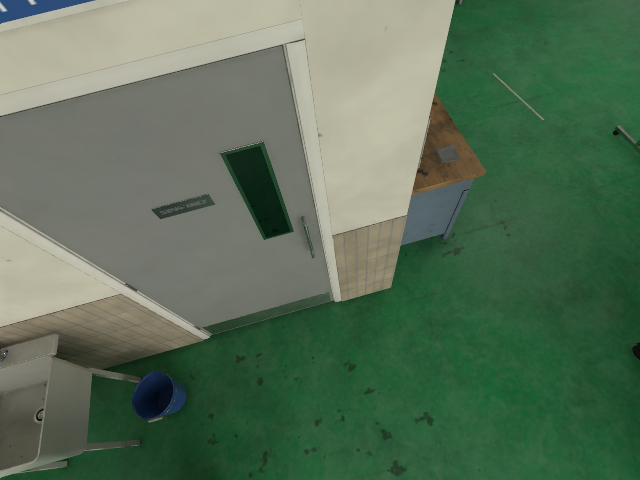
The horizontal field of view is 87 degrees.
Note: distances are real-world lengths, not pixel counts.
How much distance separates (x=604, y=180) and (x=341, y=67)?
3099mm

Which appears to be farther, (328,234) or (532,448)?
(532,448)

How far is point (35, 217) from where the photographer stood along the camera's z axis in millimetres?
1158

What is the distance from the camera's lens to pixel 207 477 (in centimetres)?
217.8

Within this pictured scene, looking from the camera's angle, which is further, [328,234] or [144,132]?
[328,234]

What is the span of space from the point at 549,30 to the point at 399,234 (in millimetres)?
3860

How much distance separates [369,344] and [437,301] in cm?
61.3

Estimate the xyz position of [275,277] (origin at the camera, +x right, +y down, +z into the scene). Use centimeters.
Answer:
(-26.6, 22.4, 203.4)

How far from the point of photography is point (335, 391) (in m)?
2.344

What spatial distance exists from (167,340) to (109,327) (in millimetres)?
490

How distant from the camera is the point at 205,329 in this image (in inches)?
97.51

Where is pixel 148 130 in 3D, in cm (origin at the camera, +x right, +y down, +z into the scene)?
(-49.7, -31.7, 98.5)

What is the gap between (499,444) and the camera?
2.106 metres

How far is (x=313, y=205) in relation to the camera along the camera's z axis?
1507mm

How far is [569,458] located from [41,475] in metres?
3.380

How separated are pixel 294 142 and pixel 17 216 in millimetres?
960

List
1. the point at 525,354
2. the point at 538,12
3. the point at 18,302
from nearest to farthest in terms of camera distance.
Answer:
the point at 18,302, the point at 525,354, the point at 538,12

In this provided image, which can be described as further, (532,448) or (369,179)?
(532,448)

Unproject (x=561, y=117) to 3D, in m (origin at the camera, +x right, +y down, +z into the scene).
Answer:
(2.350, -1.192, 3.310)

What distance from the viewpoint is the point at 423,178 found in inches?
82.17

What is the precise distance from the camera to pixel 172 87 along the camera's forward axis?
2.939 ft

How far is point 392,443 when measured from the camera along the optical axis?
2165 mm

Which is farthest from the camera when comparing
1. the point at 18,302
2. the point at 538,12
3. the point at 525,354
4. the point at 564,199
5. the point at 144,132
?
the point at 538,12
